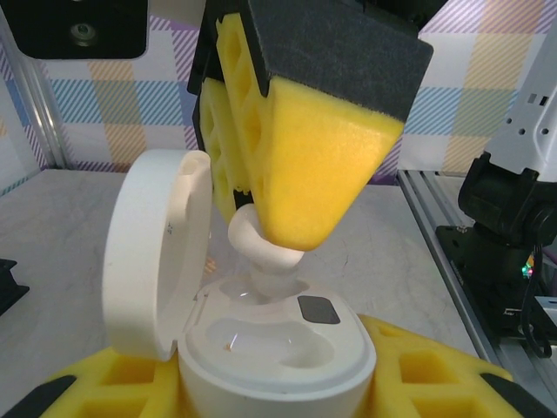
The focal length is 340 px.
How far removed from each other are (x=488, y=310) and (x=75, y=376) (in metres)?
0.412

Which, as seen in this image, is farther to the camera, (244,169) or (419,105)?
(419,105)

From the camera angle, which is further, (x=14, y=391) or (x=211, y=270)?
(x=211, y=270)

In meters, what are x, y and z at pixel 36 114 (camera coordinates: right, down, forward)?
(-0.483, -0.194, 0.687)

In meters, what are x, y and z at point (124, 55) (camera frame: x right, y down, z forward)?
(-0.055, -0.058, 0.126)

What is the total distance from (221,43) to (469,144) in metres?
0.688

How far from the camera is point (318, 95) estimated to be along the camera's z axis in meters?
0.073

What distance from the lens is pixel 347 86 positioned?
7.6 centimetres

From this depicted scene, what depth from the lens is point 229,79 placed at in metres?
0.094

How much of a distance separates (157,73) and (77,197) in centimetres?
27.5

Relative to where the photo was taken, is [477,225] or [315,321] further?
[477,225]

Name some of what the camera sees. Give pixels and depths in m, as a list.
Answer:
- white charging case [278,357]: 0.061 m
- white earbud [261,248]: 0.084 m

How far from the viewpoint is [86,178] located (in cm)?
65.7

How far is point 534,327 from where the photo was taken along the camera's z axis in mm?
342

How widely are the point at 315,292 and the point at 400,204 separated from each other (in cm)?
53.0

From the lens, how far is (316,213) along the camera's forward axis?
81 millimetres

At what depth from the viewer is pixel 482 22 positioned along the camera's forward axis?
55.4 centimetres

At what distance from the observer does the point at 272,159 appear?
0.246ft
